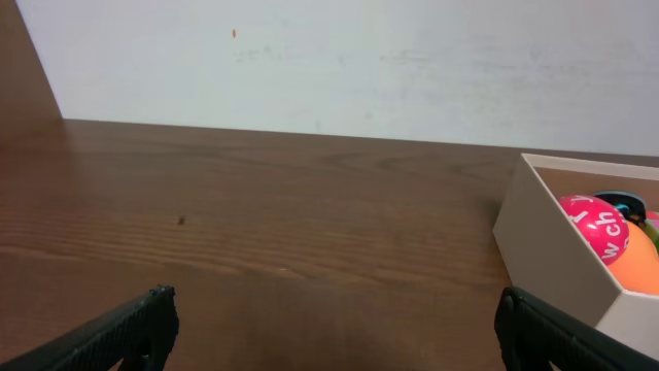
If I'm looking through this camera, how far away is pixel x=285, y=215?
40.4 cm

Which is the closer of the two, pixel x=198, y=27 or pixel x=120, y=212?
pixel x=120, y=212

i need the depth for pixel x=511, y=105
57.7 cm

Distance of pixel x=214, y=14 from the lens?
52.2 cm

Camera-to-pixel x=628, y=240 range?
25.9 cm

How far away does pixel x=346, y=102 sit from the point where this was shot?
58.8 cm

